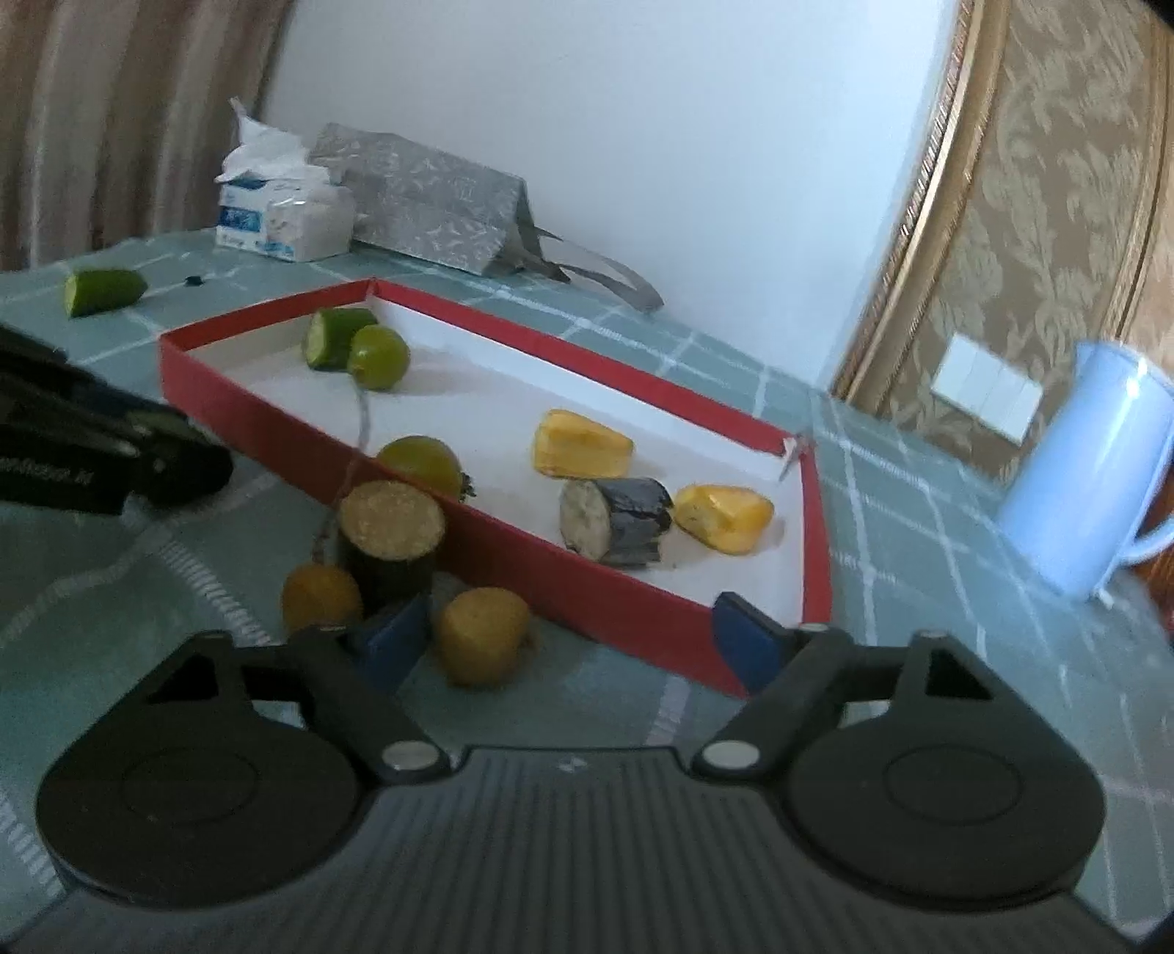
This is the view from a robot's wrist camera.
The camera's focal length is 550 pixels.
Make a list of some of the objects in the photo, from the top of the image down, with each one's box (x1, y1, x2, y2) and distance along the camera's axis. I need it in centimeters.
gray patterned bag: [308, 123, 663, 312], 54.0 cm
tissue pack: [216, 177, 355, 262], 44.3 cm
red and white box: [160, 279, 831, 694], 33.0 cm
green cucumber piece: [302, 307, 377, 371], 27.8 cm
green round fruit: [346, 325, 411, 390], 27.3 cm
yellow corn piece: [532, 409, 634, 479], 26.1 cm
green round fruit: [376, 435, 473, 499], 19.4 cm
yellow corn piece: [673, 484, 774, 555], 24.2 cm
brown round fruit: [281, 564, 362, 634], 14.1 cm
brown round fruit: [436, 588, 531, 687], 14.5 cm

